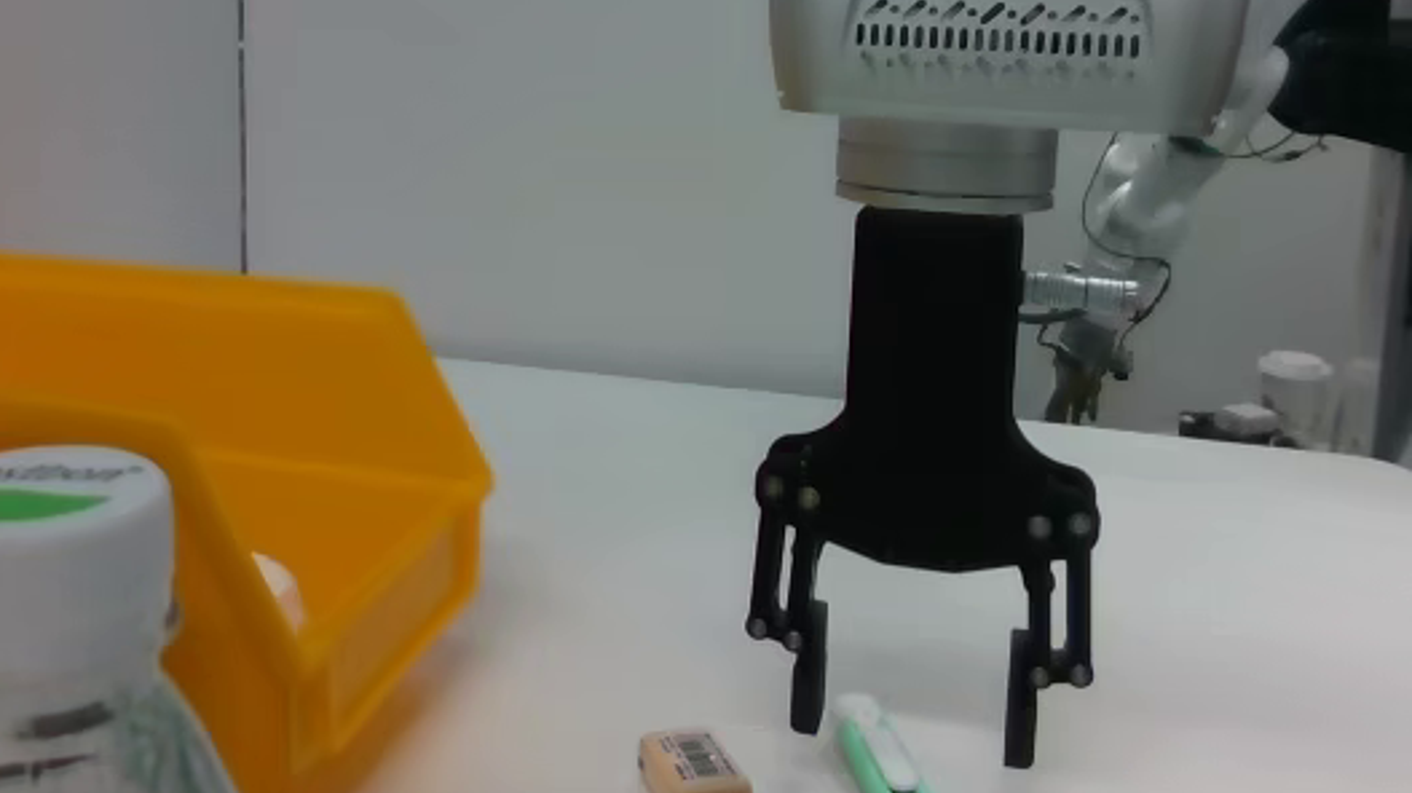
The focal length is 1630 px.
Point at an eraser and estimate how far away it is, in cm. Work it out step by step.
Pixel: (695, 778)
Endpoints: (641, 772), (740, 772)
Span in the image = 740 - 641 = 99 px
Real span ≈ 2.9 cm
Distance from the camera = focal length * real span / span in the image = 1630 * 2.9 / 99 = 47.7 cm
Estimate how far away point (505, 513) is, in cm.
67.1
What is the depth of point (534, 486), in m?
0.703
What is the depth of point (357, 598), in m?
0.447
